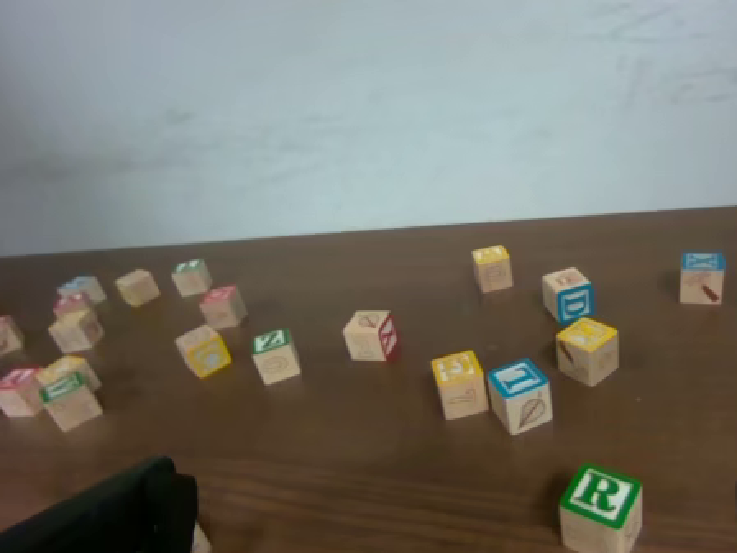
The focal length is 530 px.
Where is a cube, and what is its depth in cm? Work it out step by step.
Pixel: (521, 396)
Edge pixels: (507, 364), (532, 426)
Size in pixels = sqrt((532 - 507)**2 + (426 - 364)**2) = 67 px
True size ~ 4.2 cm
Depth = focal length * true size / size in pixels = 530 * 4.2 / 67 = 33.2 cm
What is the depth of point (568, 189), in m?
0.597
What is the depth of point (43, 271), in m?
0.785
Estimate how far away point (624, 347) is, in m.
0.393
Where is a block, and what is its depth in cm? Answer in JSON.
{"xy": [601, 502], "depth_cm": 24.7}
